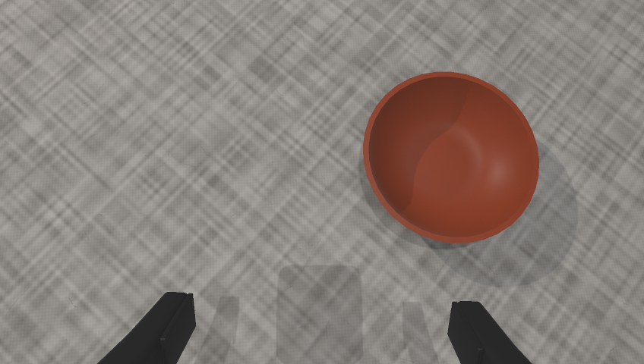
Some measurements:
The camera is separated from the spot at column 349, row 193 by 0.207 m.
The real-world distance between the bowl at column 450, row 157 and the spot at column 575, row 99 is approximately 0.092 m.
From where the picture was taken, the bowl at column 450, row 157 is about 0.210 m away.
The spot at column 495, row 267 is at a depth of 0.202 m.
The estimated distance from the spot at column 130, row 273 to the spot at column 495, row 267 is 0.201 m.
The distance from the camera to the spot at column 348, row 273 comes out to 0.198 m.
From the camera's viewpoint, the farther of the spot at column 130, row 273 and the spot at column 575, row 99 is the spot at column 575, row 99.
